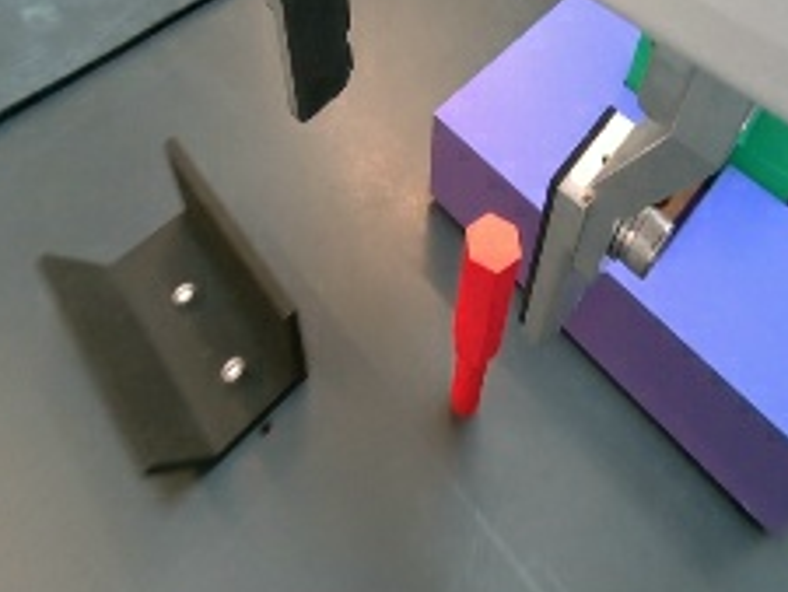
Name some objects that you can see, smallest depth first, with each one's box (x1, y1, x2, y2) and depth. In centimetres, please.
1. red hexagonal peg: [452, 214, 522, 417], 20.7 cm
2. black metal bracket: [42, 140, 308, 473], 29.9 cm
3. green block: [623, 35, 655, 95], 30.9 cm

